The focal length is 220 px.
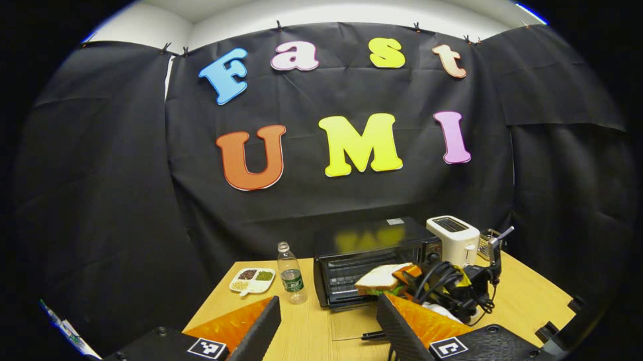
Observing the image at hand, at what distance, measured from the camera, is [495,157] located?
2.549 ft

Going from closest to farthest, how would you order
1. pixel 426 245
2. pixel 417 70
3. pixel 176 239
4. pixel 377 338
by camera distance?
pixel 377 338 → pixel 426 245 → pixel 176 239 → pixel 417 70

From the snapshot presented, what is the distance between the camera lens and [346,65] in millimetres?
822

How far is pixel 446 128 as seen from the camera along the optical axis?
2.726 feet

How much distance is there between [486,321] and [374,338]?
0.285m

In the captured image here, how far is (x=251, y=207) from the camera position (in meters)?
0.840

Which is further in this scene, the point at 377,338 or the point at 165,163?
the point at 165,163

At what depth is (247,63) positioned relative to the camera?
0.794 meters

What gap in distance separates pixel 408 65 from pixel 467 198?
794 millimetres

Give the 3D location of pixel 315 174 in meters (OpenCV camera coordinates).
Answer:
(-0.025, -0.026, 0.850)

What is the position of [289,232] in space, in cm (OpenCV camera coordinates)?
(-13.6, 24.4, 85.1)

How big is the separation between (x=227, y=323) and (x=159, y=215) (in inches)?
32.09

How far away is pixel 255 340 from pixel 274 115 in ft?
2.861

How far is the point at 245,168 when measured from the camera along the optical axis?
2.731 feet

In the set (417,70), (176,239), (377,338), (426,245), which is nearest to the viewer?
(377,338)

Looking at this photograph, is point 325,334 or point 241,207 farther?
point 241,207

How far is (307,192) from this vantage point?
0.850 meters

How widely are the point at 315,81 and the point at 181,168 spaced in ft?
2.336

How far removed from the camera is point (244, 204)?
83.7 centimetres

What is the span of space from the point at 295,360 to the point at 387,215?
2.334ft

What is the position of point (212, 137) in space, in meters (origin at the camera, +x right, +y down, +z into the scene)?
(-0.471, -0.224, 0.815)

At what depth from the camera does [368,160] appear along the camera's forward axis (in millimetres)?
855

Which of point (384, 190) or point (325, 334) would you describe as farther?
point (384, 190)
